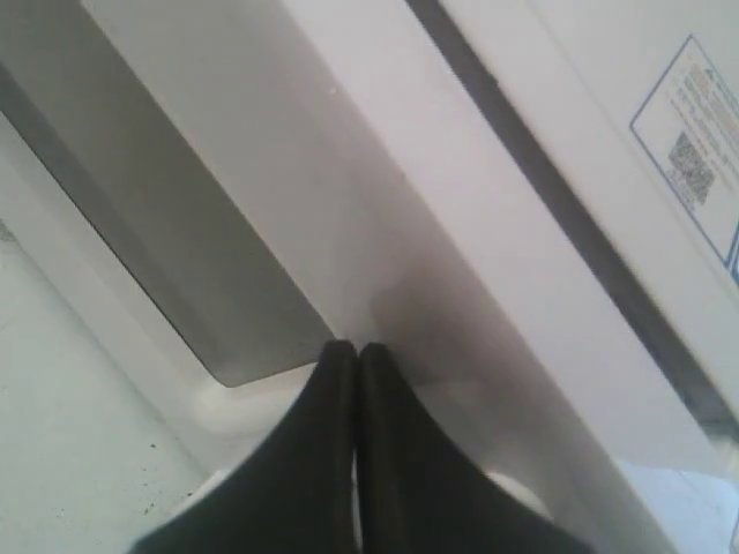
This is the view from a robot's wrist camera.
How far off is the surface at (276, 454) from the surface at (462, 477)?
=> 26 millimetres.
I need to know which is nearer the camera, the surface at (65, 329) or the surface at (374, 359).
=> The surface at (374, 359).
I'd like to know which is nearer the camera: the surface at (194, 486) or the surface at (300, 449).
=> The surface at (300, 449).
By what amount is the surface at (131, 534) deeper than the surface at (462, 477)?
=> 205 millimetres.
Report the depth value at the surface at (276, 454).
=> 80 millimetres.
